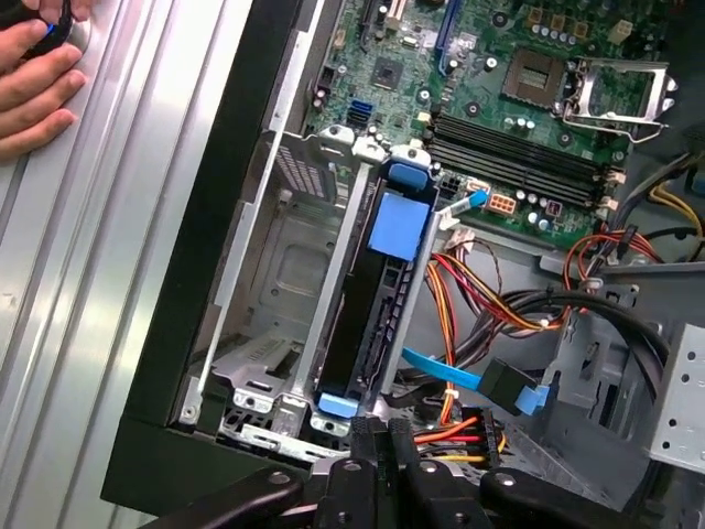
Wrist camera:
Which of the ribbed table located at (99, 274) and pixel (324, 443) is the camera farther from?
ribbed table located at (99, 274)
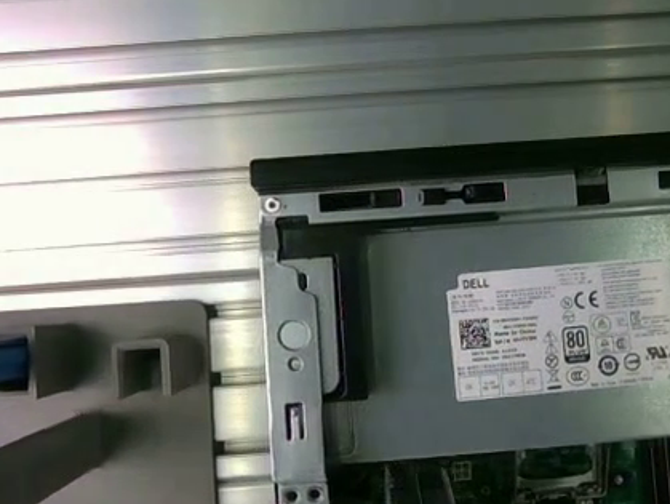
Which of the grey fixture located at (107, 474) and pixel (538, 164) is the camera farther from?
grey fixture located at (107, 474)
